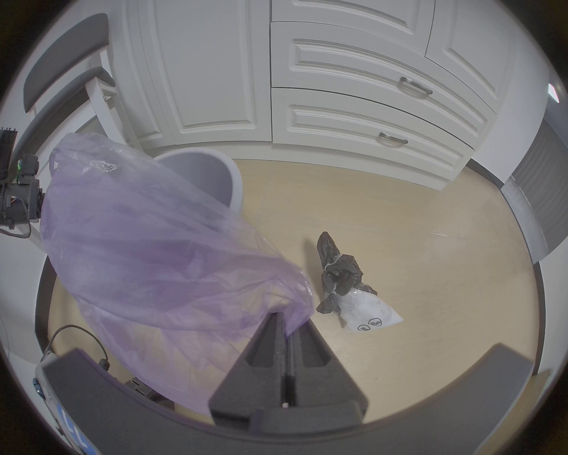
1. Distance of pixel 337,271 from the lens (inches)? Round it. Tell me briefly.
From the viewpoint of this photo, pixel 337,271 is 9 inches away.
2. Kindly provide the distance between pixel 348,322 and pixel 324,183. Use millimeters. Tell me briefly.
A straight line from pixel 348,322 to pixel 324,183 would be 410 millimeters long.
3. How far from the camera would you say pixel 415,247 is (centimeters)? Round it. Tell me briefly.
Along the camera's viewing axis, pixel 415,247 is 37 centimeters out.
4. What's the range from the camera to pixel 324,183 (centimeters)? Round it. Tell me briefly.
From where the picture was taken, pixel 324,183 is about 50 centimeters away.
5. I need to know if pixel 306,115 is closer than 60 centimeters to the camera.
yep
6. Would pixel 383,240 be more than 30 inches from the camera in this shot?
nope
